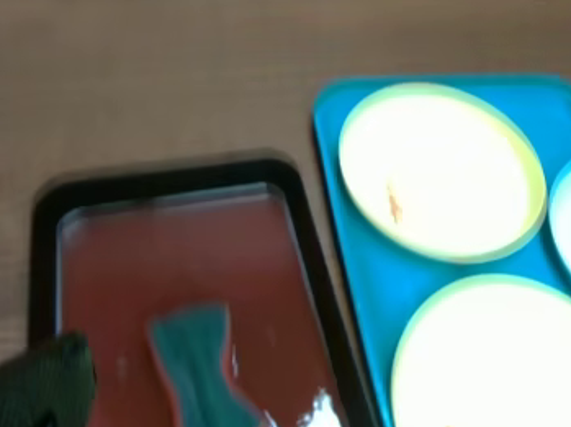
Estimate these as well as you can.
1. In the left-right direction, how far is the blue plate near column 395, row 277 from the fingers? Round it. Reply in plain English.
Measured left/right from the fingertips, the blue plate near column 395, row 277 sits 3cm right.
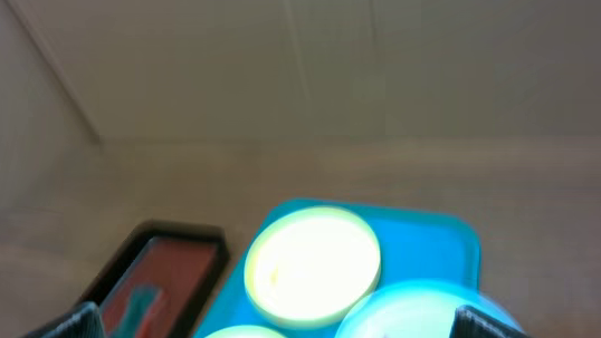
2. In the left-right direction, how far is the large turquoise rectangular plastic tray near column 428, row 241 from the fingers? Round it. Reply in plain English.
Measured left/right from the fingertips, the large turquoise rectangular plastic tray near column 428, row 241 sits 20cm right.
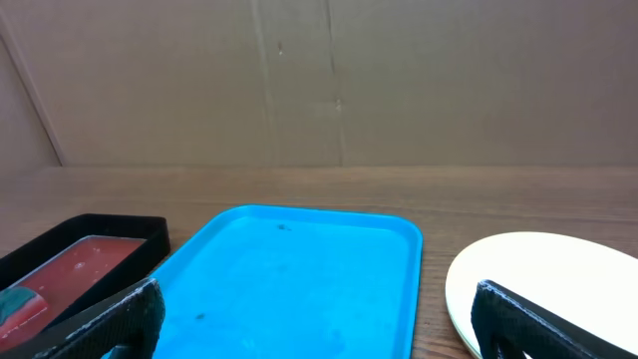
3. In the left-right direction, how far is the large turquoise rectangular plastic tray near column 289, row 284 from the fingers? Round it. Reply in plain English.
Measured left/right from the fingertips, the large turquoise rectangular plastic tray near column 289, row 284 sits 3cm left.
